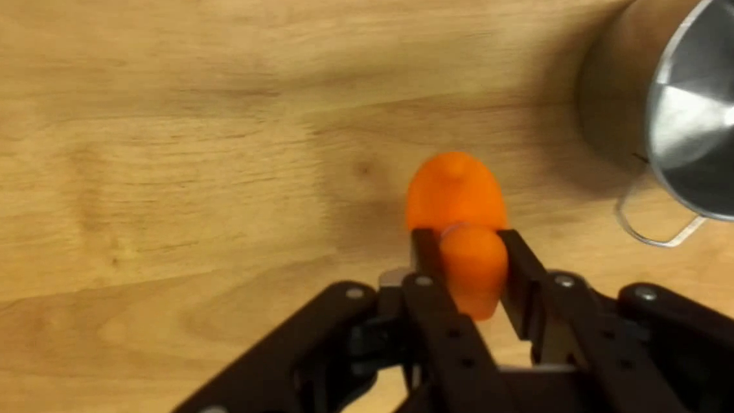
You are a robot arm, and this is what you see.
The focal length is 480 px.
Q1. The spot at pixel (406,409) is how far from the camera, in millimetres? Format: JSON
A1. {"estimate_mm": 86}

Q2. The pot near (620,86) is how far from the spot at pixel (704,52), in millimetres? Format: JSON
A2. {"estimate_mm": 72}

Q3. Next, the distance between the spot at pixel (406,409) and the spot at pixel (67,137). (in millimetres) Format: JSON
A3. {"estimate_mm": 228}

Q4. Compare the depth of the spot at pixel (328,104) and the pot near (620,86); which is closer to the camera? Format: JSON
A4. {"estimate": "pot near (620,86)"}

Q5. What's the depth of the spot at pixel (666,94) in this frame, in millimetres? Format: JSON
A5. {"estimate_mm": 226}

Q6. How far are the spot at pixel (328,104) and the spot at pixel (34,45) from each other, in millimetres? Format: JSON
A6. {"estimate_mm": 137}

